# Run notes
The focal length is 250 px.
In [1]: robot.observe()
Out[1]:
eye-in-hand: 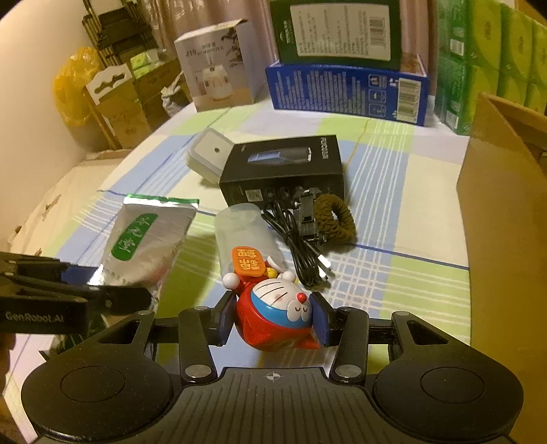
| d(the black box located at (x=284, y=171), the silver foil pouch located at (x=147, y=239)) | 143 millimeters |
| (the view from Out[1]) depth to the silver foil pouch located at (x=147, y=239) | 191 millimeters |
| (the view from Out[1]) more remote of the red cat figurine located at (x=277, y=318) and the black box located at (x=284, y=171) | The black box |
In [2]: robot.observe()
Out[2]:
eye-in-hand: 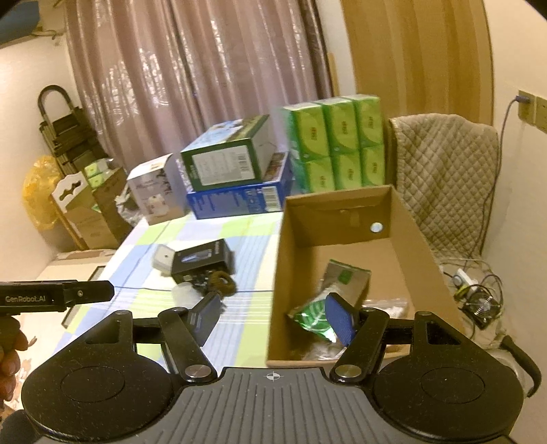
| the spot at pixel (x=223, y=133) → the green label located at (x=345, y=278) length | 508 millimeters |
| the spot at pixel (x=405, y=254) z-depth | 411 millimeters |
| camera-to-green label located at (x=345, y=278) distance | 407 millimeters |
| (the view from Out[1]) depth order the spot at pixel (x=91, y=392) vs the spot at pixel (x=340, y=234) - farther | The spot at pixel (x=340, y=234) |
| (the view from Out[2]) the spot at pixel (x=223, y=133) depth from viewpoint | 662 millimeters |
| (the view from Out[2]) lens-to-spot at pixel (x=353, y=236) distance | 521 millimeters |
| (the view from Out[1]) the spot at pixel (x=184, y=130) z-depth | 458 millimeters |
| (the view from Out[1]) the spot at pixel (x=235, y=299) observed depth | 132 millimeters |
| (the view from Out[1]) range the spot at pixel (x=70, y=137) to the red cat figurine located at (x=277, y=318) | 1776 millimeters |
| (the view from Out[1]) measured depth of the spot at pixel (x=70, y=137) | 1148 millimeters |
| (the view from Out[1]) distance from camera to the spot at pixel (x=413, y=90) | 302 millimeters |
